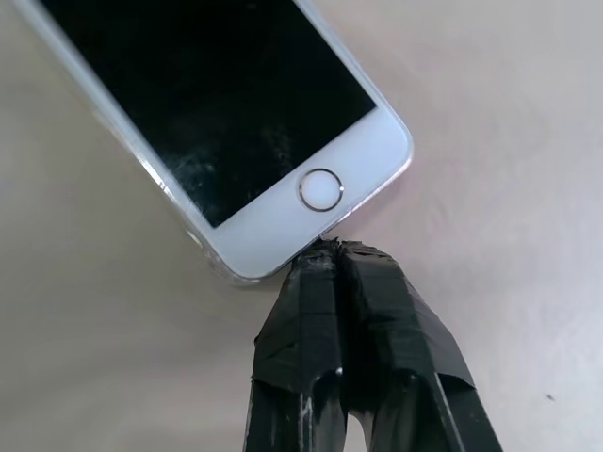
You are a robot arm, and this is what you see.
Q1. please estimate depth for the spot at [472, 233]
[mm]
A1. 108 millimetres or so.

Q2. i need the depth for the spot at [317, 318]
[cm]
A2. The spot at [317, 318] sits about 6 centimetres away.

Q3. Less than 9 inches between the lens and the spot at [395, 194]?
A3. Yes

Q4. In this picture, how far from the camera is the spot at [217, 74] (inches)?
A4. Close to 4 inches.

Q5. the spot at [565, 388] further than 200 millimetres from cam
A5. No

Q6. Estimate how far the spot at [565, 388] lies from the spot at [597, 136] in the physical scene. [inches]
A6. Approximately 3 inches.

